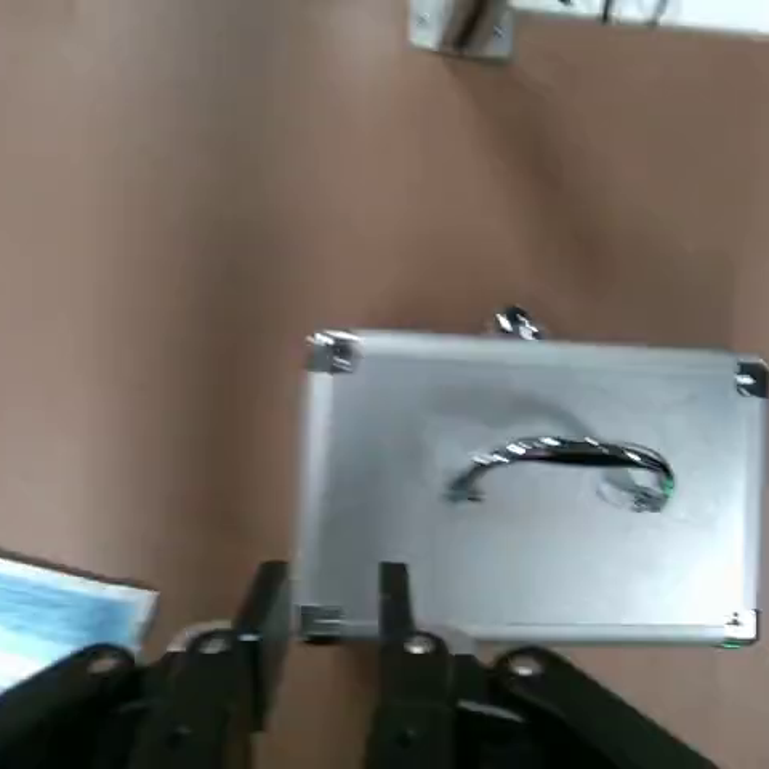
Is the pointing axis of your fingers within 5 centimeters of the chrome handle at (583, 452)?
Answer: no
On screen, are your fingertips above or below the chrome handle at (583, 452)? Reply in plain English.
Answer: The fingertips appear below the chrome handle at (583, 452) in the picture.
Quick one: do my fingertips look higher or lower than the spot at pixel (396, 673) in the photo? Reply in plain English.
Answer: The fingertips are higher in the photo.
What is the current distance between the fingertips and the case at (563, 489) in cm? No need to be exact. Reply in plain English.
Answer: approx 19 centimeters
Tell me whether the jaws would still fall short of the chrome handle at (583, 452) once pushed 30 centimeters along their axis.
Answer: no
